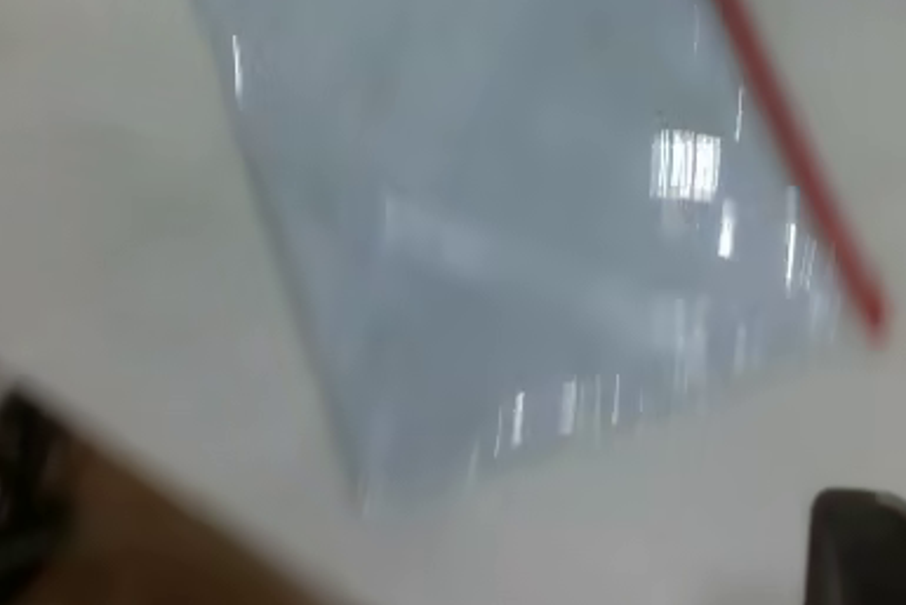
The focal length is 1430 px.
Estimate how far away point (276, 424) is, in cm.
61.1
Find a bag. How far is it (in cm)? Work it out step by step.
Pixel: (500, 137)
Edges: (269, 228), (747, 10)
Size in pixels = √((747 - 269)² + (228 - 10)²) = 525 px
Real size ≈ 23.1 cm
Distance = focal length · real size / size in pixels = 1430 · 23.1 / 525 = 62.9 cm
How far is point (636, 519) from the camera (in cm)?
58.2
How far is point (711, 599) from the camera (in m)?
0.571
